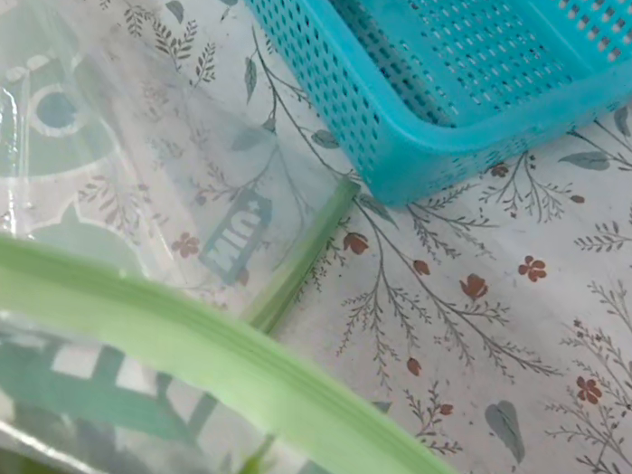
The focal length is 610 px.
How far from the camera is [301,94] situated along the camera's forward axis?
0.452 metres

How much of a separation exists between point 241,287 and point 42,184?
145 millimetres

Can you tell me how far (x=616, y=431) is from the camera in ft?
1.191

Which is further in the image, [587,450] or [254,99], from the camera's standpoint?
[254,99]

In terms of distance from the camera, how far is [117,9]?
1.529 feet

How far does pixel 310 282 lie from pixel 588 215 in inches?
7.42

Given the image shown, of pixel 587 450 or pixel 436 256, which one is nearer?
pixel 587 450

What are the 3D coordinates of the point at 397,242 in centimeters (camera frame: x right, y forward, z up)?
(4.7, 40.2, -0.6)

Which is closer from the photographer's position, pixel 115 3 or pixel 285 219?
pixel 285 219

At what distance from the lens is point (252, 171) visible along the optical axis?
410 millimetres

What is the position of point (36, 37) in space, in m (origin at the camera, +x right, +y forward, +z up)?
(-0.209, 0.440, 0.137)

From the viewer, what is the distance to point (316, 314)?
36.7cm

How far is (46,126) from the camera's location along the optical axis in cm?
40.1

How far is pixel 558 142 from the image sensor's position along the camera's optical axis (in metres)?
0.464

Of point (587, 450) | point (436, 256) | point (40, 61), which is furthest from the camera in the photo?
point (40, 61)

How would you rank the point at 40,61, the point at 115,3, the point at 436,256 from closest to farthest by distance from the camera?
the point at 436,256 → the point at 40,61 → the point at 115,3

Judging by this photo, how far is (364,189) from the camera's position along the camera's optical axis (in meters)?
0.419

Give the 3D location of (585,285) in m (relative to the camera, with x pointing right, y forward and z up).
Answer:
(0.159, 0.408, -0.031)

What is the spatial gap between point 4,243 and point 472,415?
1.057ft

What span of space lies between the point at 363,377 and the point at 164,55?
0.261m

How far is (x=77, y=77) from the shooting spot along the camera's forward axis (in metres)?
0.426

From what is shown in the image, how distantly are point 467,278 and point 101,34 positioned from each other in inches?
11.98

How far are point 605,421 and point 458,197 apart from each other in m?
0.152
